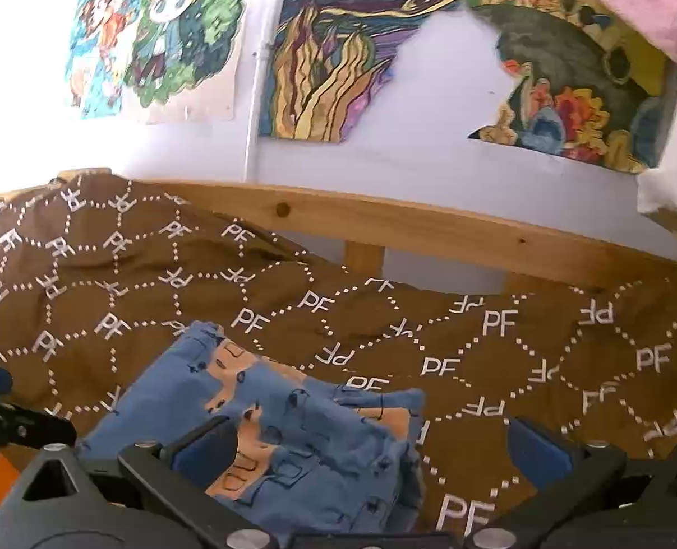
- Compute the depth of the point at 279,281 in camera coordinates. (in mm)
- 460 mm
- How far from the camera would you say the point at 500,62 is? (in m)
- 0.448 m
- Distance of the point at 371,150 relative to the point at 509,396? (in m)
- 0.359 m
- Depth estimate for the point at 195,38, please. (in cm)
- 58.2 cm
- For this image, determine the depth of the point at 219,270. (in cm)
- 46.3 cm
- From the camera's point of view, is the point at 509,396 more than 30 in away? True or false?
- false
